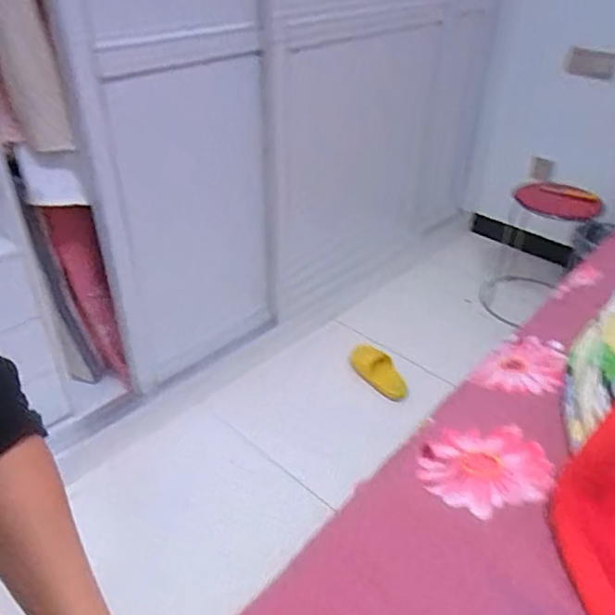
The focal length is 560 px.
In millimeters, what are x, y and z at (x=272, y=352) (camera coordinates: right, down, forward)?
(-111, 144, 1805)

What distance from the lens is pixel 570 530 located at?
2.373ft

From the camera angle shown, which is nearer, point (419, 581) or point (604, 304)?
point (419, 581)

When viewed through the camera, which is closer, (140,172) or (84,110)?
(84,110)

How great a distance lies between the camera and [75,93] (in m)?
1.089

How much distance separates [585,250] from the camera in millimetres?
2150

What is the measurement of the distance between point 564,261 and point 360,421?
119.1cm

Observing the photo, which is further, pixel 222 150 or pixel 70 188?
pixel 222 150

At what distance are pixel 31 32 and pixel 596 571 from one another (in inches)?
48.81

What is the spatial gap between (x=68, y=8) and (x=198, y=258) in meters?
0.778

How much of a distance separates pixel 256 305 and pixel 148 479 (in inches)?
24.11

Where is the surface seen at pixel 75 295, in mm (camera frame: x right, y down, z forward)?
(-589, -29, 1429)

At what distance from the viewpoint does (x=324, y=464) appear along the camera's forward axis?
5.313 feet

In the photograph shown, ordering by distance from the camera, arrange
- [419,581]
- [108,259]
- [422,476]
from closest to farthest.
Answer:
[419,581], [422,476], [108,259]

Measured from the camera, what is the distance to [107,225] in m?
1.241

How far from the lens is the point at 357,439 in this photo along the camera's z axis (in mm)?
1656

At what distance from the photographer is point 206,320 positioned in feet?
5.664

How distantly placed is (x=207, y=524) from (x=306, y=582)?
79.8 centimetres

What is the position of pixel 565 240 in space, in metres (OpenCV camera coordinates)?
(0.982, -0.256, 2.141)

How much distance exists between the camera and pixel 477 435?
87.6 centimetres

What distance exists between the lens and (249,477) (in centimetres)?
147.7

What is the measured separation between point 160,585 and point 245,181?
1042 millimetres

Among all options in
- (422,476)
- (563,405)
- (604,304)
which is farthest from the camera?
(604,304)
